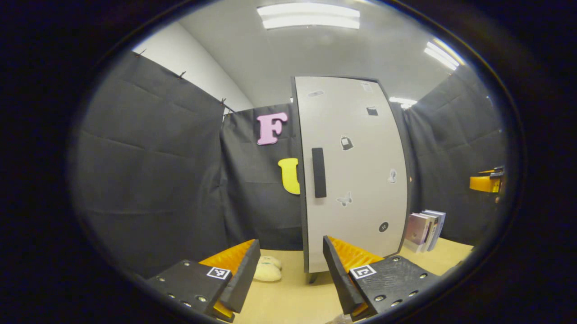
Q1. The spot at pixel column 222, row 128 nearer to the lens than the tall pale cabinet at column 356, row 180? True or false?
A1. False

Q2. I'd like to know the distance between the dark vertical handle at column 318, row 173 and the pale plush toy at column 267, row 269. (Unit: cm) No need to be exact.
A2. 52 cm

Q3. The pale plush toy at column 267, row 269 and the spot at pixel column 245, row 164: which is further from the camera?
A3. The spot at pixel column 245, row 164

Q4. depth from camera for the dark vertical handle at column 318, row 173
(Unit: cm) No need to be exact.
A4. 43 cm

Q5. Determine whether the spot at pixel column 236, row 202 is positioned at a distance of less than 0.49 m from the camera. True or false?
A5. False

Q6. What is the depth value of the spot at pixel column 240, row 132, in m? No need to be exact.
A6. 1.32 m

